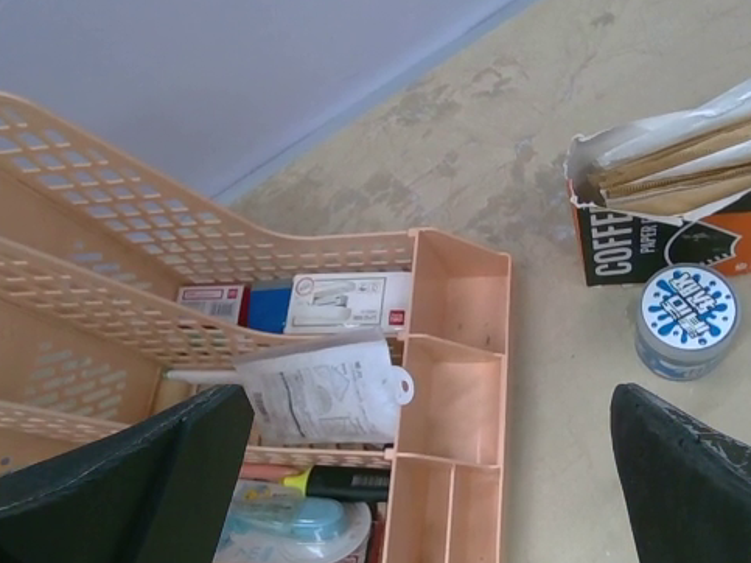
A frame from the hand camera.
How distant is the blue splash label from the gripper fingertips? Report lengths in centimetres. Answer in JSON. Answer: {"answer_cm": 29.8}
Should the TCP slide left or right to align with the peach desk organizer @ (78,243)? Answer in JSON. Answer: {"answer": "left"}
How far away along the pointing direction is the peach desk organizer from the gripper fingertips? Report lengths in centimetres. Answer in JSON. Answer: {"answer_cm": 25.9}
